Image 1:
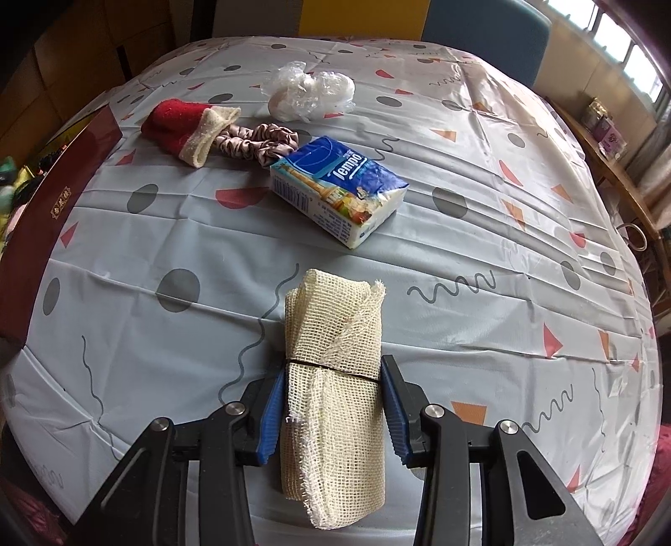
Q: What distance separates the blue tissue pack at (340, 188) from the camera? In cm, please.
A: 13.5 centimetres
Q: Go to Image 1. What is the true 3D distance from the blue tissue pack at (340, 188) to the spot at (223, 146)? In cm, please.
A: 10.9 centimetres
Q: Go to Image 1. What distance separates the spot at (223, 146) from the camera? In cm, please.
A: 16.4 centimetres
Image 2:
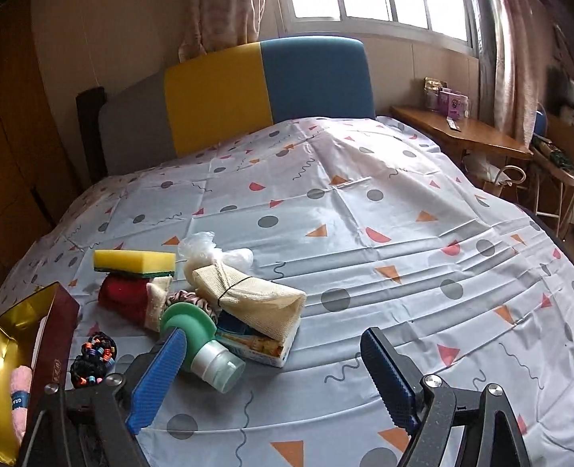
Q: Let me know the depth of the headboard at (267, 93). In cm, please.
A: 74.8 centimetres
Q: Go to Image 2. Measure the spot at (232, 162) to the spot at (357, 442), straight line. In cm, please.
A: 61.5 centimetres
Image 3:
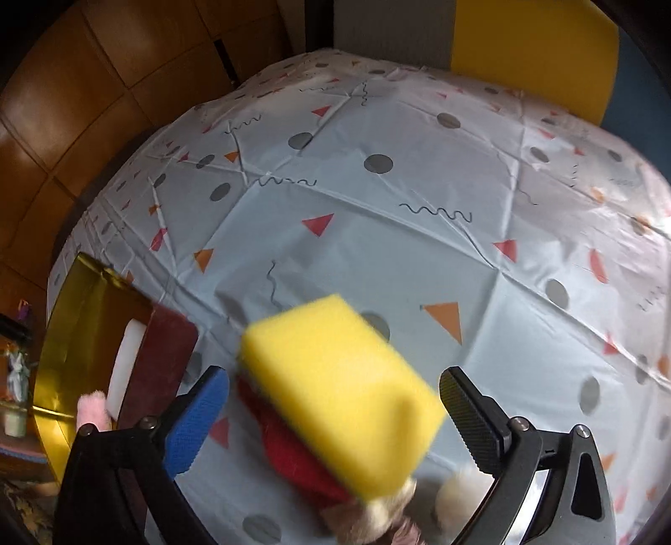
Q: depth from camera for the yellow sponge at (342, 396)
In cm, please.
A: 10.3 centimetres
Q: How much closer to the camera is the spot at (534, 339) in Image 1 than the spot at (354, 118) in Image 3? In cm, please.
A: 12.5 centimetres
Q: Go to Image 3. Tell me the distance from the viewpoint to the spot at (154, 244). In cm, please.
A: 24.7 centimetres
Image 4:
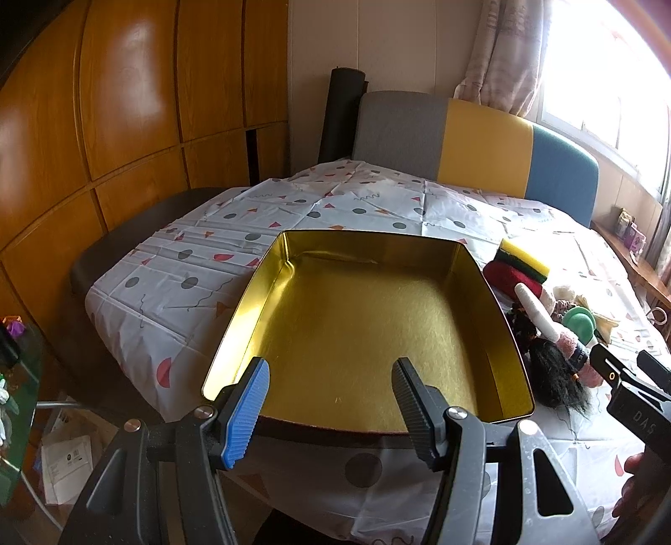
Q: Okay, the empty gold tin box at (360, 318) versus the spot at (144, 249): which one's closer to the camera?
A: The empty gold tin box at (360, 318)
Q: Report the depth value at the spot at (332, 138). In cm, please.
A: 104.8 centimetres
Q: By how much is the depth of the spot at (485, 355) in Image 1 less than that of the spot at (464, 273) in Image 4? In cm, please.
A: 19.5 centimetres
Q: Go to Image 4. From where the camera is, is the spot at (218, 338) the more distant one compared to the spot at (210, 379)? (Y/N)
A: Y
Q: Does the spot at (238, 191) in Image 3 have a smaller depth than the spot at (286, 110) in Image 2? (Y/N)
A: Y
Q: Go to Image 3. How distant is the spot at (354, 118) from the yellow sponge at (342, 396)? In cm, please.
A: 30.1 centimetres
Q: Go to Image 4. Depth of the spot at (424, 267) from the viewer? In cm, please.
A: 37.1 centimetres
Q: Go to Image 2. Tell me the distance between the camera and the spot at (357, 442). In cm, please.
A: 13.1 centimetres
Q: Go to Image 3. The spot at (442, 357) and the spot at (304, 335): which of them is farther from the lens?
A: The spot at (442, 357)
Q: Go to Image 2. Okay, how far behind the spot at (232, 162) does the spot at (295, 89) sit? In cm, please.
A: 13.8 centimetres
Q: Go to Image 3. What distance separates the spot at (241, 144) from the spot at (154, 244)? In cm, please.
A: 17.3 centimetres
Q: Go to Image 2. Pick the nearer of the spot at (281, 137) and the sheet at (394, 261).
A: The sheet at (394, 261)
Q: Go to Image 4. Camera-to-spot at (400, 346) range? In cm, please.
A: 26.7 centimetres
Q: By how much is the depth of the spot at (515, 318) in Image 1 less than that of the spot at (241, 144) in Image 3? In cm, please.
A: 15.0 centimetres
